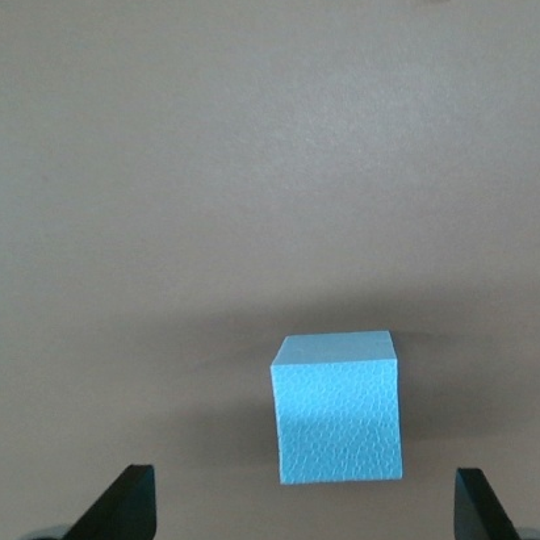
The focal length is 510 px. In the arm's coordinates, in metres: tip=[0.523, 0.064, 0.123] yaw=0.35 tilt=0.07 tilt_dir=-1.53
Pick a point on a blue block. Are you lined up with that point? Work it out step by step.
Blue block: pixel (337, 398)
Spot straight below the gripper: (316, 418)
Gap right in the picture ≈ 0.008 m
Gap up in the picture ≈ 0.009 m
Picture right, in the arm's axes = (cos(yaw), sin(yaw)) = (cos(0.35), sin(0.35)) = (0.939, 0.343)
Picture up, in the arm's axes = (-sin(yaw), cos(yaw)) = (-0.343, 0.939)
Move = gap right × picture right + gap up × picture up = 0.008 × (0.939, 0.343) + 0.009 × (-0.343, 0.939) = (0.004, 0.011) m
New position = tip + move = (0.523, 0.064) + (0.004, 0.011) = (0.527, 0.075) m
Length of the move = √(0.004² + 0.011²) = 0.012 m
Lined up (within 0.02 m)? 0.012 < 0.02, so yes
